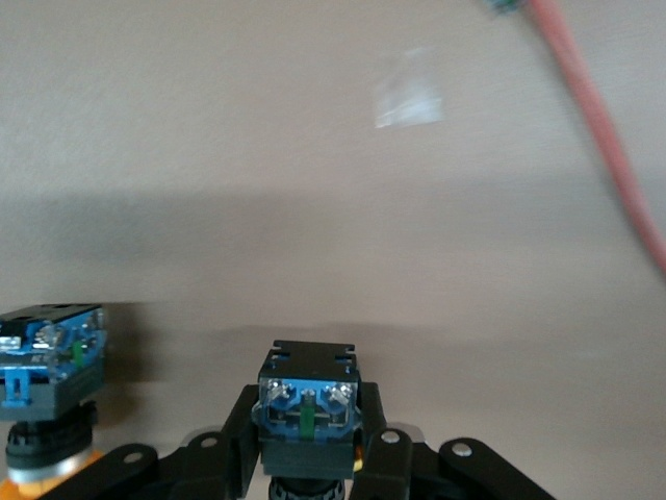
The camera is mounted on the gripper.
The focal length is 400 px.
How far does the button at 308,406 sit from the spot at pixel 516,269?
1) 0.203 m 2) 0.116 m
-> 2) 0.116 m
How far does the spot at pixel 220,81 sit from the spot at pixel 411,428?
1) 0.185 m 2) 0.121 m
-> 1) 0.185 m
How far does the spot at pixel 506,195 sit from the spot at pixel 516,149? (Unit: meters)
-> 0.020 m
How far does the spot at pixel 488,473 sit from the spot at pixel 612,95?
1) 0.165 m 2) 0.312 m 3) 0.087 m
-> 1) 0.165 m
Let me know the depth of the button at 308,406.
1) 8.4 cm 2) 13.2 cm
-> 2) 13.2 cm
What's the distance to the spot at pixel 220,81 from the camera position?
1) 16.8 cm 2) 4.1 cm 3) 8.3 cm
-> 1) 16.8 cm
